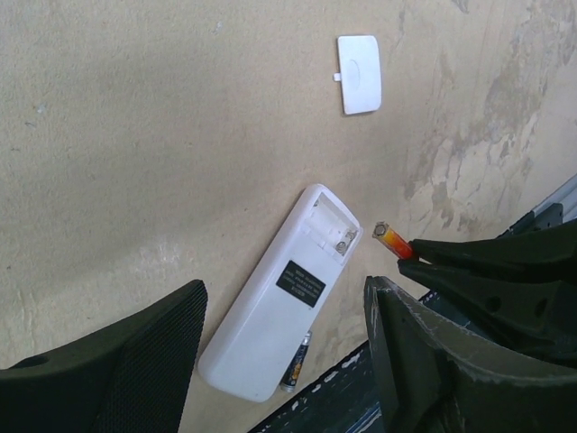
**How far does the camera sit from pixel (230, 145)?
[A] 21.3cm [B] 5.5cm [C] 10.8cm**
A

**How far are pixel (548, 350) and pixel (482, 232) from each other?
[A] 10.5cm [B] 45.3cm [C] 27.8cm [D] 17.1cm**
C

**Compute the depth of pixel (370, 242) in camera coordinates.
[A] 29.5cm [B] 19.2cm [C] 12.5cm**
A

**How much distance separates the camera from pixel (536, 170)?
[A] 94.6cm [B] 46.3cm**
B

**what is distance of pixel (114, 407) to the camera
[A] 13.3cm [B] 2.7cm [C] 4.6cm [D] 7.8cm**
D

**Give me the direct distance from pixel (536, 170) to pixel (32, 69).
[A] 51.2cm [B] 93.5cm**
A

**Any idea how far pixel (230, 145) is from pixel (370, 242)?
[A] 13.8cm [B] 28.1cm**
A

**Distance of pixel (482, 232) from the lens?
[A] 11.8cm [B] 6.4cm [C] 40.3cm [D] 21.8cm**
C

